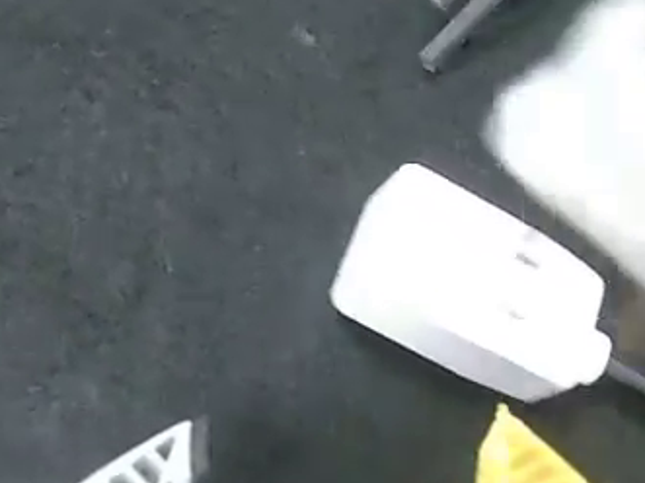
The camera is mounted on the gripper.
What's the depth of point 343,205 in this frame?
Approximately 195 mm
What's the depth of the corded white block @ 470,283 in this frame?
Approximately 173 mm
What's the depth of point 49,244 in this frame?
Approximately 171 mm
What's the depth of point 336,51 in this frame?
Approximately 212 mm
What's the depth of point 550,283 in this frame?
Approximately 179 mm
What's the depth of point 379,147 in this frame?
Approximately 204 mm
